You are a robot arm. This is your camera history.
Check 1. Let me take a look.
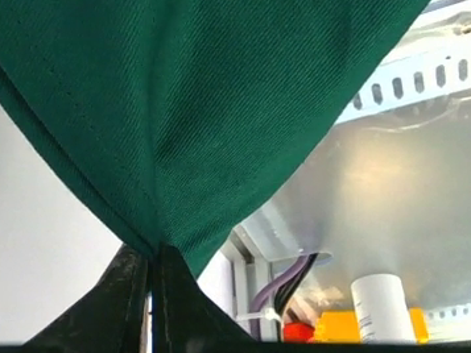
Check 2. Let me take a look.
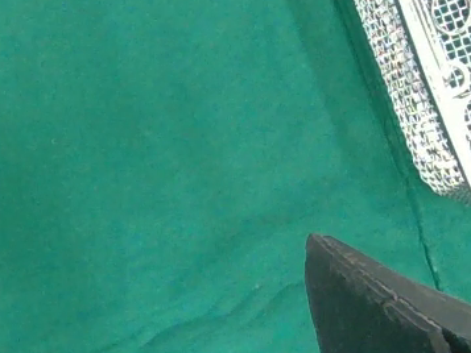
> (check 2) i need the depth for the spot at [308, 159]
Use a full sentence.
The range from the camera to the spot at [308, 159] is 0.327 meters.
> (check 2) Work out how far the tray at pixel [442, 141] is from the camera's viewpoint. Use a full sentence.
The camera sees the tray at pixel [442, 141] at a depth of 0.277 meters.
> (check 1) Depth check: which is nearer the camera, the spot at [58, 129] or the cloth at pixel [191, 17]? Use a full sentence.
In the comparison between the spot at [58, 129] and the cloth at pixel [191, 17], the closer to the camera is the spot at [58, 129].
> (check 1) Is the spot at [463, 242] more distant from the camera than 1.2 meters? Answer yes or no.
no
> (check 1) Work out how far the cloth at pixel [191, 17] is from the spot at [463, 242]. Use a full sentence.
Between the cloth at pixel [191, 17] and the spot at [463, 242], the distance is 0.405 meters.
